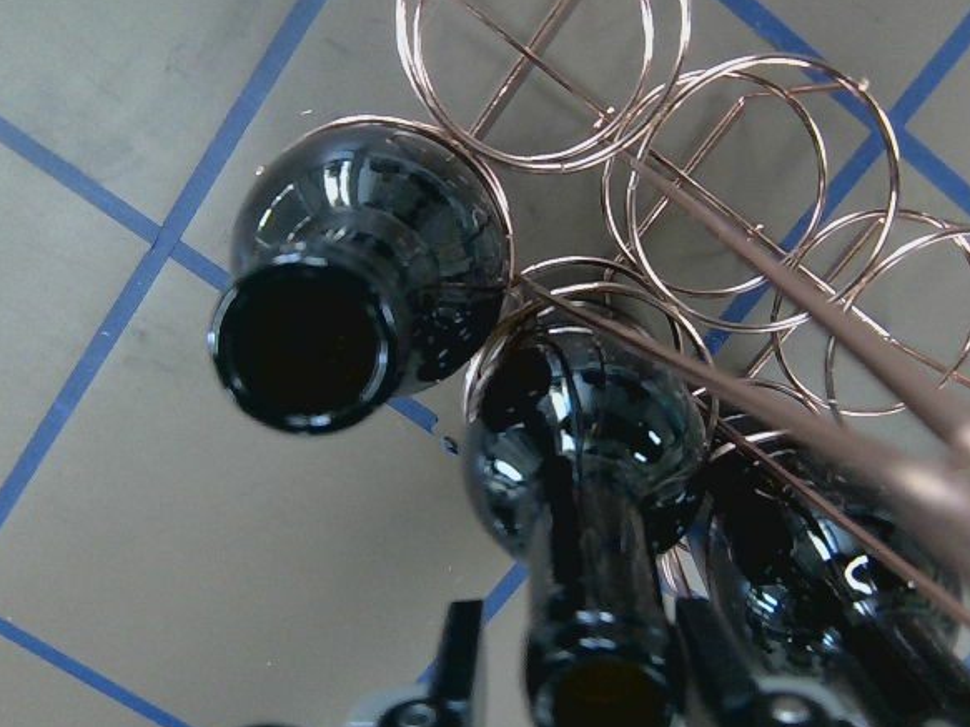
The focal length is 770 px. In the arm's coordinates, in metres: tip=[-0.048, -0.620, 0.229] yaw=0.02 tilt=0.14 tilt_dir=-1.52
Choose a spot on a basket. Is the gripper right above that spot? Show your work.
Basket: pixel (536, 62)
Where the gripper would land: (580, 646)
Error right in the picture ≈ -0.003 m
Error up in the picture ≈ 0.145 m
Picture right, in the arm's axes = (cos(yaw), sin(yaw)) = (cos(0.02), sin(0.02)) = (1.000, 0.020)
Picture up, in the arm's axes = (-sin(yaw), cos(yaw)) = (-0.020, 1.000)
Move = error right × picture right + error up × picture up = -0.003 × (1.000, 0.020) + 0.145 × (-0.020, 1.000) = (-0.006, 0.145) m
Target = tip + move = (-0.048, -0.620) + (-0.006, 0.145) = (-0.054, -0.475) m
Distance to move = √((-0.006)² + 0.145²) = 0.145 m
Lined up (within 0.02 m)? 0.145 ≥ 0.02, so no
